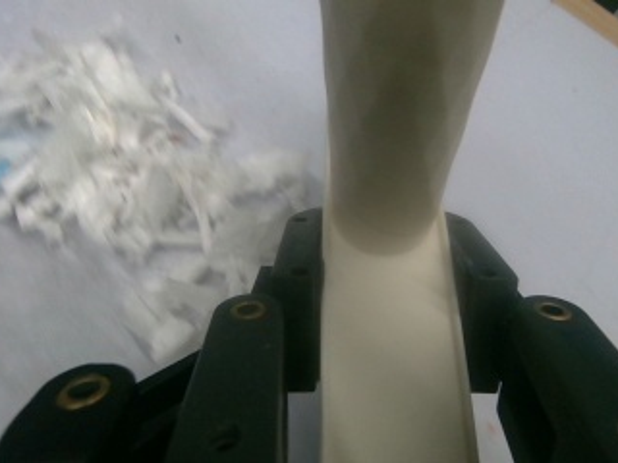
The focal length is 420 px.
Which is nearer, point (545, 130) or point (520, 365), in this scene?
point (520, 365)

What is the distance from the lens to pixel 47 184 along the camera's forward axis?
0.542 feet

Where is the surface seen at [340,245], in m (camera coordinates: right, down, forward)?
(0.007, 0.003, 0.095)

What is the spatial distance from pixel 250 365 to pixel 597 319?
0.188m

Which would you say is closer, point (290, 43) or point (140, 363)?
point (140, 363)

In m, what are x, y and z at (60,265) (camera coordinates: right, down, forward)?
(-0.086, 0.012, 0.152)

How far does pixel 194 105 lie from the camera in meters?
0.196

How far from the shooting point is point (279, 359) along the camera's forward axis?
0.204ft

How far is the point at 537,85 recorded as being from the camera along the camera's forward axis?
0.259 m

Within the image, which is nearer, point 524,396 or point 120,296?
point 524,396

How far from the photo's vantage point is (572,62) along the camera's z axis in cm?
28.1

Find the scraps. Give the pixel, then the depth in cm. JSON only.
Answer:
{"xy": [97, 164], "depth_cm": 17.3}

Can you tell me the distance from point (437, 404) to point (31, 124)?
185 millimetres

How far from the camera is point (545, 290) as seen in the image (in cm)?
18.4

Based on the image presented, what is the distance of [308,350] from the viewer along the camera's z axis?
0.265ft

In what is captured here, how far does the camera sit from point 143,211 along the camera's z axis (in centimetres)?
16.7

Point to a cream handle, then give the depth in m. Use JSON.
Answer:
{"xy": [396, 193], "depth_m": 0.084}

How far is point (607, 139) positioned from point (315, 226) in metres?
0.243

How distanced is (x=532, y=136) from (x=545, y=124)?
0.058ft
